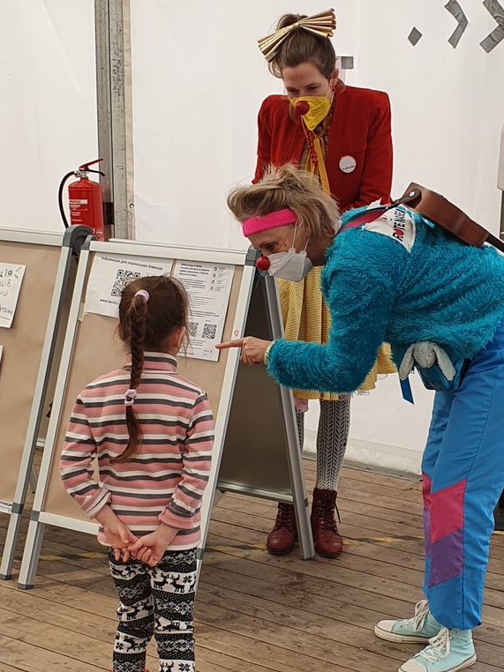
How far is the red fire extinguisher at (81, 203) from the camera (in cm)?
485.2
